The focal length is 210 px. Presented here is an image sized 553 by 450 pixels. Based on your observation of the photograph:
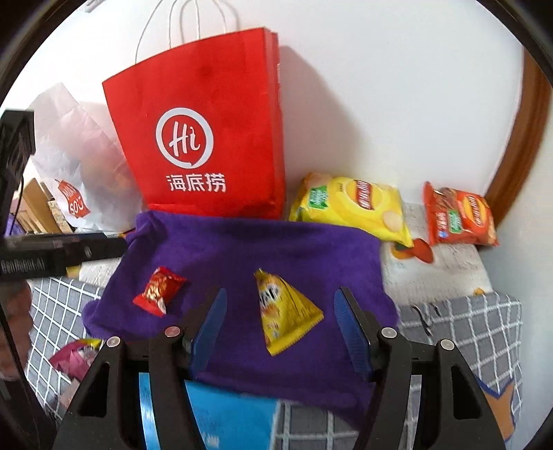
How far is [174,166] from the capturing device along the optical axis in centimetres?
25.3

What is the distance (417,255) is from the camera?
283 mm

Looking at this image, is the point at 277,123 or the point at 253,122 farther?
the point at 277,123

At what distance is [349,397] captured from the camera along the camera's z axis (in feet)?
0.447

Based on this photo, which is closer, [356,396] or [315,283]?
[356,396]

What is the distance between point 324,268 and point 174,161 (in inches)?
9.55

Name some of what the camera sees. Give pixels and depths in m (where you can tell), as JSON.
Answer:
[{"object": "blue package", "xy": [228, 415], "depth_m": 0.112}, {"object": "purple towel", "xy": [249, 249], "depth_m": 0.290}, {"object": "pink packet", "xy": [74, 357]}, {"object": "white shopping bag", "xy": [69, 156]}, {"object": "yellow triangular packet", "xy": [286, 312], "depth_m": 0.193}, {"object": "red packet", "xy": [159, 291], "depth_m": 0.222}]

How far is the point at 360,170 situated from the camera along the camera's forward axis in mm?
342

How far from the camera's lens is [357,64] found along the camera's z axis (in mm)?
212

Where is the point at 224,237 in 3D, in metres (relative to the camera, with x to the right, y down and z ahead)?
(-0.080, 0.003, 0.299)

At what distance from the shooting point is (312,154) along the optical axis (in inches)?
13.09

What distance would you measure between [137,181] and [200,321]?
0.301m

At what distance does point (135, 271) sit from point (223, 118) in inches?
9.33

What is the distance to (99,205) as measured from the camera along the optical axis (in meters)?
0.265

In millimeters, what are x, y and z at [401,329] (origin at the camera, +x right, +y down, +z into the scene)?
(139, 108, 200)

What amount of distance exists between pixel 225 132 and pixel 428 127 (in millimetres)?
315

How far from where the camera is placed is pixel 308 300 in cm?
21.8

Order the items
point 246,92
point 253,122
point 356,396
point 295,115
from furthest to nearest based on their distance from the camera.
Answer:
point 295,115, point 253,122, point 246,92, point 356,396
